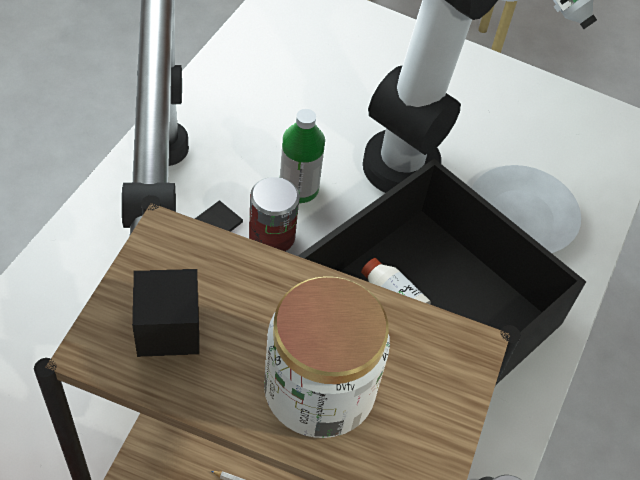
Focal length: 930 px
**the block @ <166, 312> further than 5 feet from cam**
No.

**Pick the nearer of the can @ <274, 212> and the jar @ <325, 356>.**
The jar.

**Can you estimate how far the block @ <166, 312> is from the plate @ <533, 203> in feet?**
Around 3 feet.

